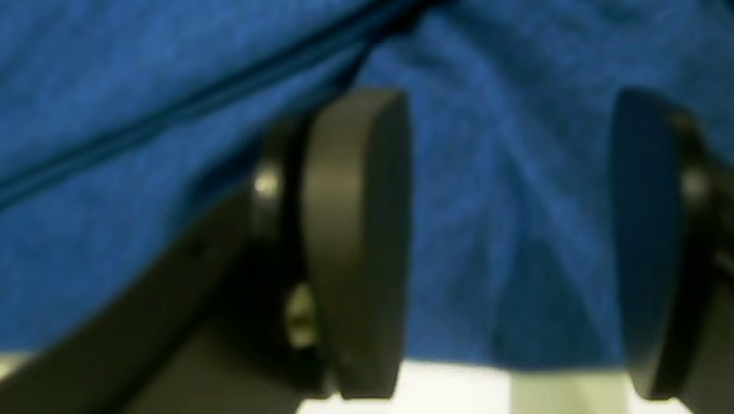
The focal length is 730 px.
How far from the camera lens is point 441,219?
0.564 feet

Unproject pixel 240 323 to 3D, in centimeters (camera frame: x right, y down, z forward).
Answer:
(-1.3, 1.2, 8.4)

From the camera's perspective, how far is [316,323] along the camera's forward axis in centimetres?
9.2

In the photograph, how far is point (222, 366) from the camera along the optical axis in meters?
0.08

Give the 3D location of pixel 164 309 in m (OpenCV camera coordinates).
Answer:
(-0.019, 0.010, 0.080)

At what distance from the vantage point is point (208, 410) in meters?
0.08

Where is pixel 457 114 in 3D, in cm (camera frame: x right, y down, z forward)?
(2.2, -2.2, 17.4)

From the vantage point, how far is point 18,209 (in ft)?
0.87

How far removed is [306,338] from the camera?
9.3 centimetres

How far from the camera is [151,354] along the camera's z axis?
7.2cm

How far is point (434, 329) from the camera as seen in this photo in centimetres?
16.8

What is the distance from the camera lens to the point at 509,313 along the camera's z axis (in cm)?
15.8
